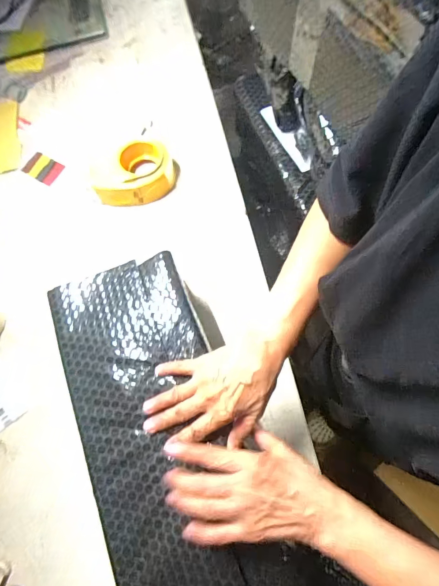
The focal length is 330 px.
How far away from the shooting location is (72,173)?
0.65 m

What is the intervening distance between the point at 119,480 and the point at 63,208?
481mm

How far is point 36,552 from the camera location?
0.47 metres

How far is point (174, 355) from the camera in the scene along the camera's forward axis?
410mm

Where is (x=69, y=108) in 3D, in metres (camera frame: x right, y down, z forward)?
(-0.317, -0.389, 0.701)

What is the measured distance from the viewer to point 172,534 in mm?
350

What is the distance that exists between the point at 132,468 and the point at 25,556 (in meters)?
0.27

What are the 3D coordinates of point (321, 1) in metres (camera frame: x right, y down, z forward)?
(0.110, -0.314, 0.357)

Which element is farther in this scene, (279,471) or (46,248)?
(46,248)

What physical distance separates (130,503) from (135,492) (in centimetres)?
1.1

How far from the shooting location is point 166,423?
37.6cm

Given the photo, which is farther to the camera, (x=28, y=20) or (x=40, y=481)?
(x=28, y=20)

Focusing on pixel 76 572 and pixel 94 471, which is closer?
pixel 94 471

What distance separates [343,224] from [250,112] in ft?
1.47

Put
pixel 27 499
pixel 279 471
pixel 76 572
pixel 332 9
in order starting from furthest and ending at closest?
pixel 27 499
pixel 76 572
pixel 332 9
pixel 279 471

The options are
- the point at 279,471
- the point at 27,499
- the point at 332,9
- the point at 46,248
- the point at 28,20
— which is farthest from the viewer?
the point at 28,20

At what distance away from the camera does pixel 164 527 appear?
354 mm

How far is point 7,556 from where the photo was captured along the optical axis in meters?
0.47

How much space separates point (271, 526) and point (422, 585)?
4.62 inches

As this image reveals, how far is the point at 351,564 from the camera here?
0.28 meters

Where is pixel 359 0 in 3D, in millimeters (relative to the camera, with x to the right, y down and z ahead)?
(134, -280, 317)

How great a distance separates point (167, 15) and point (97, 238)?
0.56 m

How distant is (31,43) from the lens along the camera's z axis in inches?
30.70
